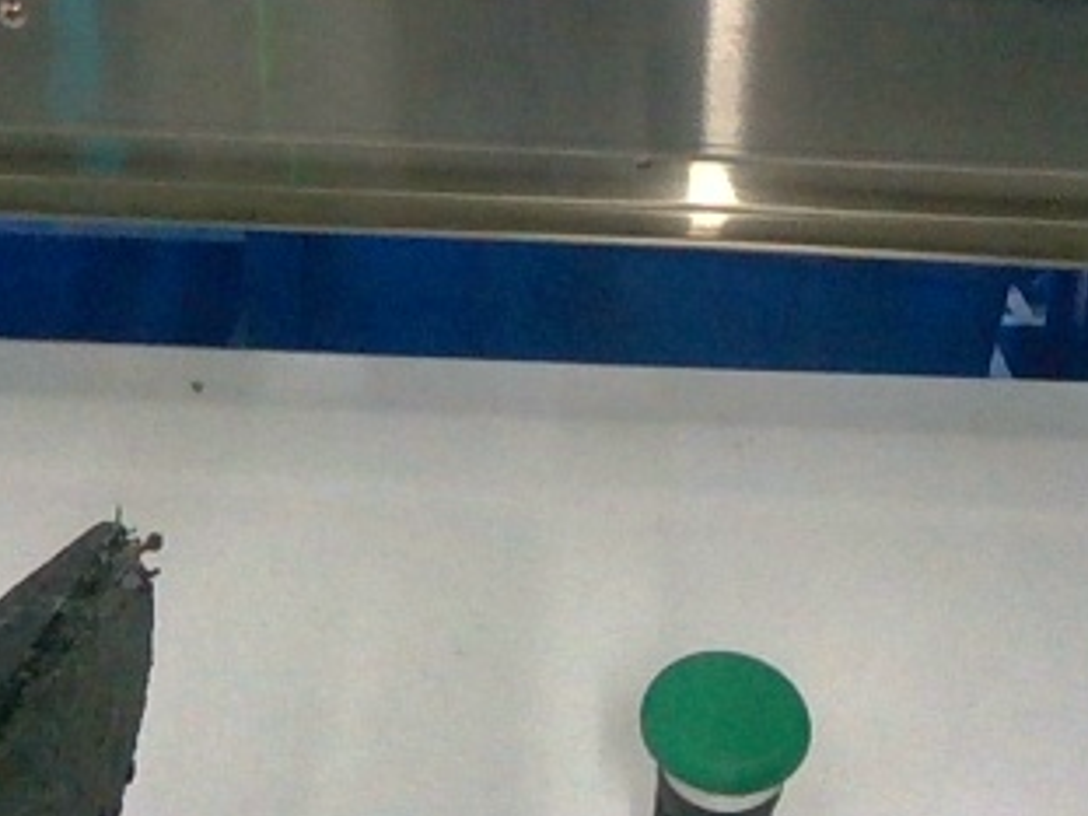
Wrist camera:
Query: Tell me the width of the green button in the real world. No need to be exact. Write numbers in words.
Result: thirty-seven millimetres
